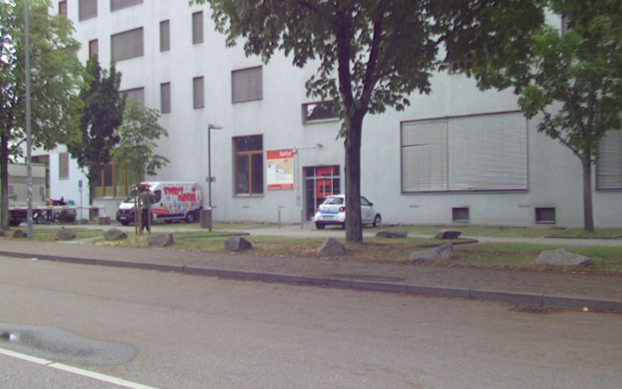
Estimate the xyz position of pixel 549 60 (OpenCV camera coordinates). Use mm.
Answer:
(7792, -4296, 22633)

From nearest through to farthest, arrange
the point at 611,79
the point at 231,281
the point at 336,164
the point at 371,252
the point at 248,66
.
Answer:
the point at 231,281, the point at 371,252, the point at 611,79, the point at 336,164, the point at 248,66

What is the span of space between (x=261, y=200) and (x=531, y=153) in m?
14.5

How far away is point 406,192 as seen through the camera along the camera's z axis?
32119 millimetres

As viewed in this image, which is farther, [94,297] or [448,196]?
[448,196]

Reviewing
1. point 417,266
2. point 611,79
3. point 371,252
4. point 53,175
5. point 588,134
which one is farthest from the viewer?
point 53,175

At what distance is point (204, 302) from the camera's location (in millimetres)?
9560

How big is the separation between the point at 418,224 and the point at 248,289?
70.9ft

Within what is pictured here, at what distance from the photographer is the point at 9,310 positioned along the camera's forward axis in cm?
883

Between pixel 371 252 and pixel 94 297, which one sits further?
pixel 371 252

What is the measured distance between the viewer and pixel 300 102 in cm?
3530

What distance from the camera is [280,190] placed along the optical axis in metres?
36.0

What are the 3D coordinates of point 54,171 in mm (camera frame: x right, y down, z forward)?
(-19526, -1728, 47607)

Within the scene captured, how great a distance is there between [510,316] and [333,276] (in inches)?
148

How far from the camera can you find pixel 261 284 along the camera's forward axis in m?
11.5

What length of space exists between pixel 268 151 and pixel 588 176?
17.1m

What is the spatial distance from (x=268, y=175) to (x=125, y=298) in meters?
26.6

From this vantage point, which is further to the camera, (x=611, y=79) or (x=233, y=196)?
(x=233, y=196)

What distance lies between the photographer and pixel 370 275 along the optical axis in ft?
38.7

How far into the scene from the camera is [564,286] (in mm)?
9883

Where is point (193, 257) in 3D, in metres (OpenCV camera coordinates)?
(-2.80, 1.45, 15.23)

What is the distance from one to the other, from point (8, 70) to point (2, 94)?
2728 millimetres

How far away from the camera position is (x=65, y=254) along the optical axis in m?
16.5
